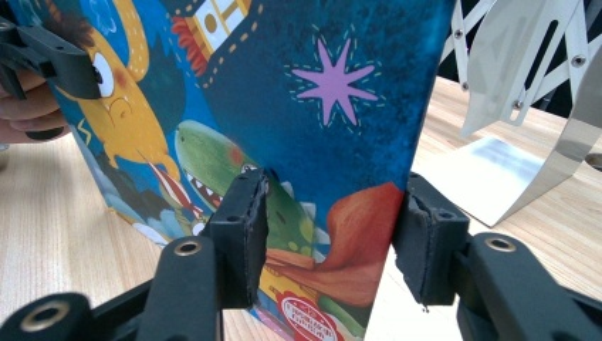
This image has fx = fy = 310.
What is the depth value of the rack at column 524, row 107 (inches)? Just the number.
11.8

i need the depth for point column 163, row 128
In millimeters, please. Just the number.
133

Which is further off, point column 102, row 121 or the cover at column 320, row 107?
point column 102, row 121

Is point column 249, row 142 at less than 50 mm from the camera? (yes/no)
No

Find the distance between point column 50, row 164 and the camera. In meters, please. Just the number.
0.290

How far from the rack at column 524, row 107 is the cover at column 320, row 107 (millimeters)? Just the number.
314

